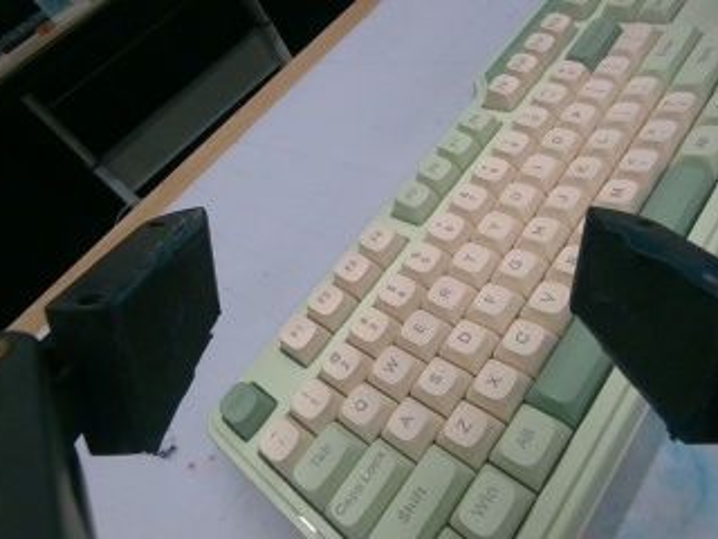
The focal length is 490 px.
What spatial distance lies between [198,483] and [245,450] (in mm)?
55

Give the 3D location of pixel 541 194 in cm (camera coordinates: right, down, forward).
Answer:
(8.1, -3.3, 21.3)

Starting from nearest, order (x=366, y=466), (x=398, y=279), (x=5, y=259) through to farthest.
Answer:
(x=366, y=466) → (x=398, y=279) → (x=5, y=259)

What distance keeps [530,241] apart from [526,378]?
0.059m

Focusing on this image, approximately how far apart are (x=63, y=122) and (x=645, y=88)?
1598 mm

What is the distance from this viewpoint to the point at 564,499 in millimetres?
144

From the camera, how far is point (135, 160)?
160.2cm

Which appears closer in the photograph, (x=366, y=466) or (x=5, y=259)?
(x=366, y=466)

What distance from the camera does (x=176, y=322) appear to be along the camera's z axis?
0.088 meters

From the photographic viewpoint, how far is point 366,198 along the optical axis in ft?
1.031

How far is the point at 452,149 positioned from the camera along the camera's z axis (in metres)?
0.244

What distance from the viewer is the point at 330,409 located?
18.8cm

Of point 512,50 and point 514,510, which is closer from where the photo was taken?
point 514,510

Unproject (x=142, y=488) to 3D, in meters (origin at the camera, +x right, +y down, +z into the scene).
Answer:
(-0.108, 0.109, 0.244)

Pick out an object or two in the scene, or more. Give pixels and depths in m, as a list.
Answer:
- keyboard [521,192]: 0.215 m

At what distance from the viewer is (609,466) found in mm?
152

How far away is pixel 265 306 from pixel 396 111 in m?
0.181

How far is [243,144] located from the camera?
1.450 feet
